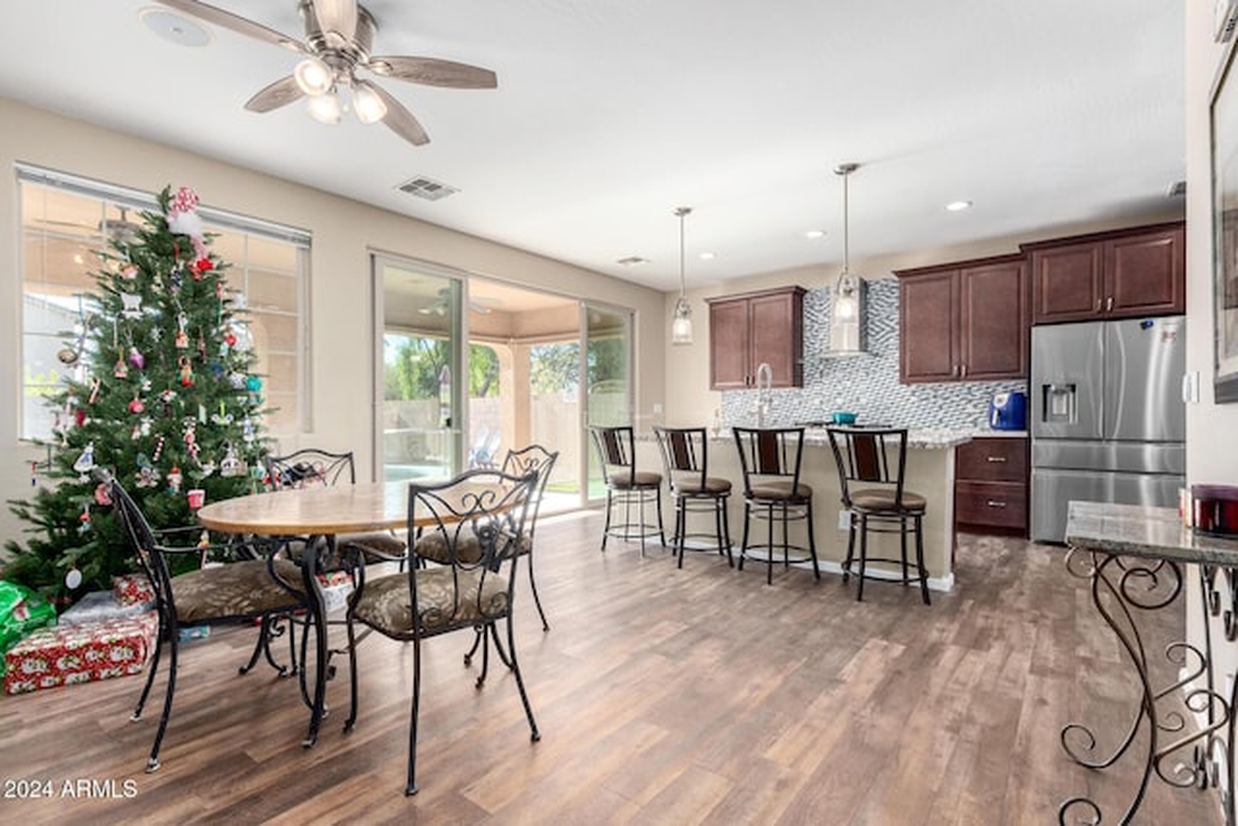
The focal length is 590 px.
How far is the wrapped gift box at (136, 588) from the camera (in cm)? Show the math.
Edges: (113, 591), (153, 591)
Real size: about 19.1 cm
Apparent size = 153 - 113 = 40 px
Depth = focal length * real size / apparent size = 590 * 19.1 / 40 = 281.7 cm
